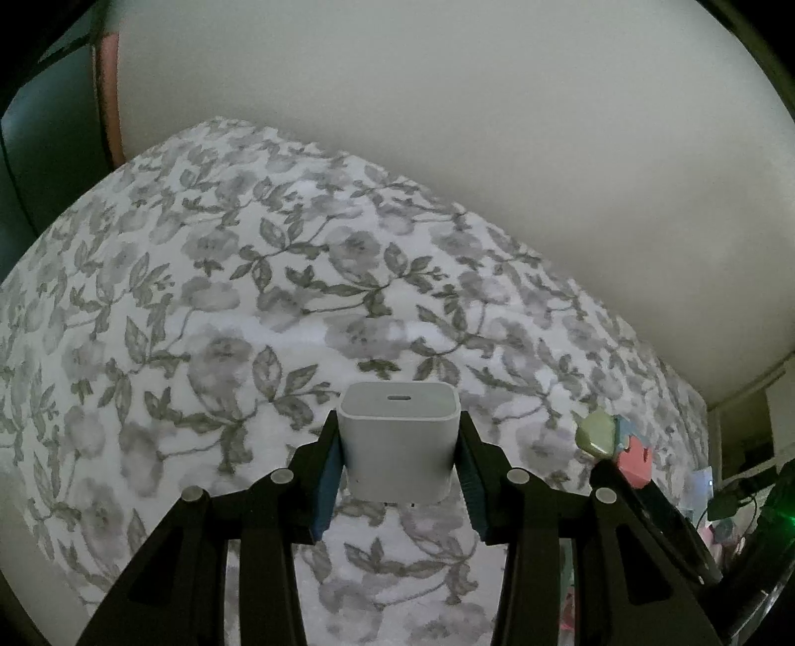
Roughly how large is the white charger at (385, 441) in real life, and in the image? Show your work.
Actual span ≈ 3.9 cm
Edge pixels: (341, 440), (455, 444)
Apparent span = √((455 − 341)² + (444 − 440)²) = 114 px
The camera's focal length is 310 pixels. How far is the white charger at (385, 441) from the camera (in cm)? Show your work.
Distance = focal length × actual span / apparent span = 310 × 3.9 / 114 = 10.6 cm
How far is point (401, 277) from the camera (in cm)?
32.7
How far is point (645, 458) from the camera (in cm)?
15.1
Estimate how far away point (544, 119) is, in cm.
30.2
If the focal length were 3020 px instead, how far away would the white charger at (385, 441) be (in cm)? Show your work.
Distance = focal length × actual span / apparent span = 3020 × 3.9 / 114 = 103.3 cm
